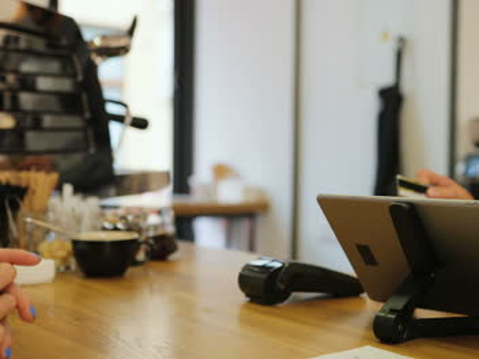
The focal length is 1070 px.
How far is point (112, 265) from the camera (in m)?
1.661
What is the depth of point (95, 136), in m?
2.106
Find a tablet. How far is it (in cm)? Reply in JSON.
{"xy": [442, 237], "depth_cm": 129.9}
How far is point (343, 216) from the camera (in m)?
1.350
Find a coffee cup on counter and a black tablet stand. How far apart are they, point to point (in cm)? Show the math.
Coffee cup on counter: at (105, 252), depth ≈ 164.9 cm
Black tablet stand: at (417, 288), depth ≈ 131.7 cm
Difference in the image plane ≈ 45.2 cm
Depth difference = 164.9 - 131.7 = 33.2 cm
Total distance = √(difference in the image plane² + depth difference²) = √(45.2² + 33.2²) = 56.1 cm
